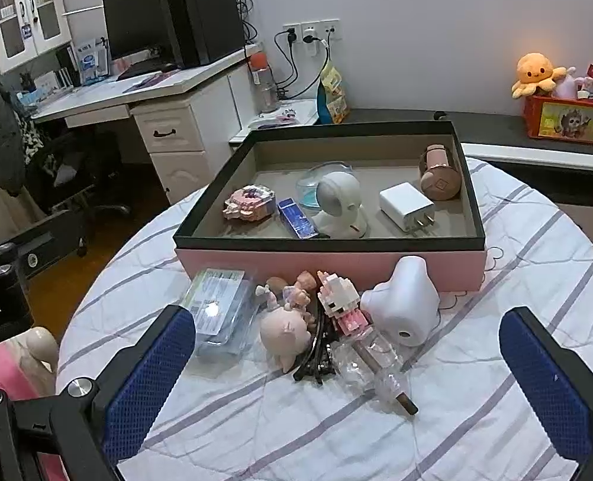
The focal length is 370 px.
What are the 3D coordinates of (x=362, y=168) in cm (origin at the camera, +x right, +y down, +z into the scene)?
(8.6, -9.5, 46.8)

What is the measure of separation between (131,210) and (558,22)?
2246mm

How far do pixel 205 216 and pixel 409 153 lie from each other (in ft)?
0.889

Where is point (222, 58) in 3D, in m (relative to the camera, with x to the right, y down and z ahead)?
(-0.309, -0.700, 1.283)

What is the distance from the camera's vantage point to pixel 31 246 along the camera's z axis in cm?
11.3

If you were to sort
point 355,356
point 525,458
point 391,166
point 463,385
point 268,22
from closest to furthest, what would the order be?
point 525,458 → point 463,385 → point 355,356 → point 391,166 → point 268,22

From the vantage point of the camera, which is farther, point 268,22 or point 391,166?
point 268,22

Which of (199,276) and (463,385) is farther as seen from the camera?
(199,276)

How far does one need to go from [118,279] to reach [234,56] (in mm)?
1171

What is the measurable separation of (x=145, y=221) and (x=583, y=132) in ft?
6.649

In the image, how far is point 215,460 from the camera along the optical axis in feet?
0.724

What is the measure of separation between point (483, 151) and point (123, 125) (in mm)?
2090

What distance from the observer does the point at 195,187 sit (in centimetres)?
138.0

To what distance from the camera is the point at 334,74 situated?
52.12 inches

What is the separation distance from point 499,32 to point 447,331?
4.151ft

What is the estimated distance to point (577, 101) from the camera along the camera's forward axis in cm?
86.9

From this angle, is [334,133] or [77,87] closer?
[334,133]

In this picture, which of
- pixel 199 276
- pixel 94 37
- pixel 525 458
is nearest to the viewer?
pixel 525 458

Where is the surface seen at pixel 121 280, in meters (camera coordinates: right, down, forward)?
(-0.203, 0.050, 0.387)

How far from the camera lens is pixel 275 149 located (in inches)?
19.96

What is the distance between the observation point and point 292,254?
0.308 m

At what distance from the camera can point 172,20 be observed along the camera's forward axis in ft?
3.718

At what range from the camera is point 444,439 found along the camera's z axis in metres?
0.199
